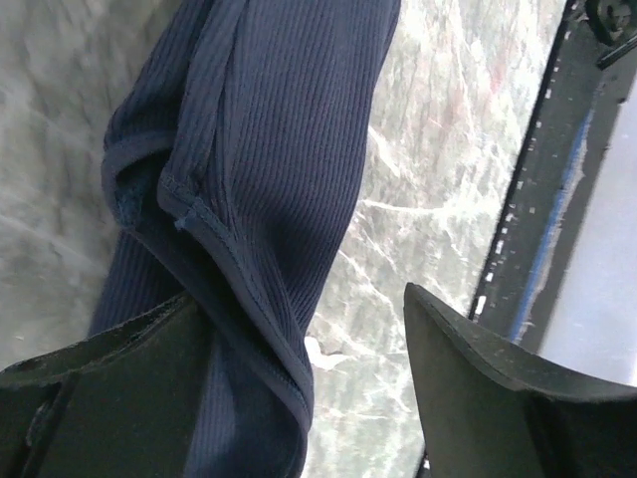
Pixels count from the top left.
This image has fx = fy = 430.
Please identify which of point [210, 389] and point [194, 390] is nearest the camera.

Point [194, 390]

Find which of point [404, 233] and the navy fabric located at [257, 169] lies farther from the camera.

Point [404, 233]

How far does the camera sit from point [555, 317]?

Approximately 366 millimetres

